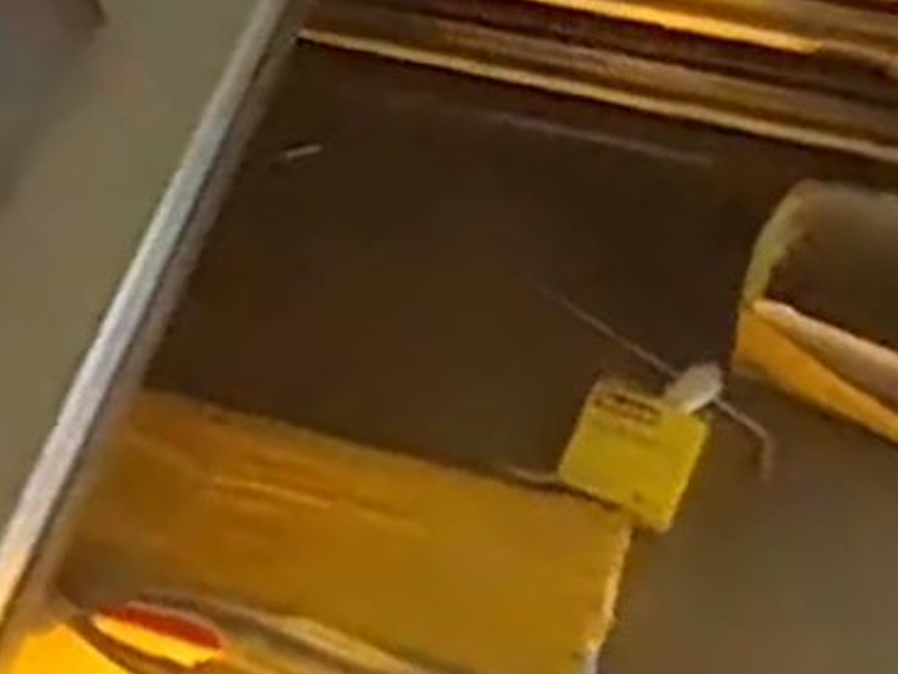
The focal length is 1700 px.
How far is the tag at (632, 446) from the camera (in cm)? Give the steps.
Endpoints: (574, 427), (691, 478)
Physical span ≈ 7.4 cm
Span in the image = √((691 - 574)² + (478 - 427)²) = 128 px
Distance = focal length × physical span / span in the image = 1700 × 7.4 / 128 = 98.3 cm
